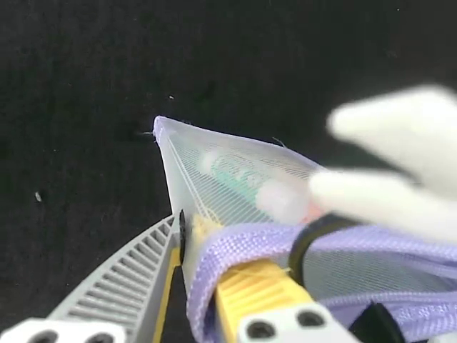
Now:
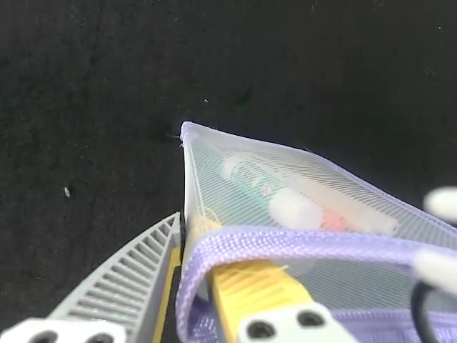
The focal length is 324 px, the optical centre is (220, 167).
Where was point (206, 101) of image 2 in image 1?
[171, 97]
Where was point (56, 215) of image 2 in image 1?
[29, 221]
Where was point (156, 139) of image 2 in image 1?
[124, 139]
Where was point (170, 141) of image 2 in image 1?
[138, 140]
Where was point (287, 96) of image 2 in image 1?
[250, 89]
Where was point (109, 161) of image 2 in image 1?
[79, 164]
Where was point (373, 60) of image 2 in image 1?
[330, 48]
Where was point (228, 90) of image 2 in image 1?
[191, 86]
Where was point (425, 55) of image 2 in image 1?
[380, 40]
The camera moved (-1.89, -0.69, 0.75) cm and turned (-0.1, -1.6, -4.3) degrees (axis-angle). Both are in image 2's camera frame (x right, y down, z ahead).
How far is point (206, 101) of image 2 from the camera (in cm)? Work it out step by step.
In image 1: (171, 97)
Lens distortion: small
Without the rotation = (171, 97) rotated by (0.1, 1.6, 4.3) degrees = (186, 94)
Parallax in x = 186 - 206 = -20 px
Pixels from centre = 186 - 220 = -34 px
Depth = (focal length * move right - pixels from centre * move ahead) / parallax = (324 * (-1.89) - (-34) * 0.75) / (-20) = (-612.36 - (-25.5)) / (-20) = -586.86 / (-20) = 29.3 cm
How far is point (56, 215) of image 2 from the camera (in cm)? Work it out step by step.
In image 1: (29, 221)
Lens distortion: small
Without the rotation = (29, 221) rotated by (0.1, 1.6, 4.3) degrees = (38, 206)
Parallax in x = 38 - 56 = -18 px
Pixels from centre = 38 - 220 = -182 px
Depth = (focal length * move right - pixels from centre * move ahead) / parallax = (324 * (-1.89) - (-182) * 0.75) / (-18) = (-612.36 - (-136.5)) / (-18) = -475.86 / (-18) = 26.4 cm
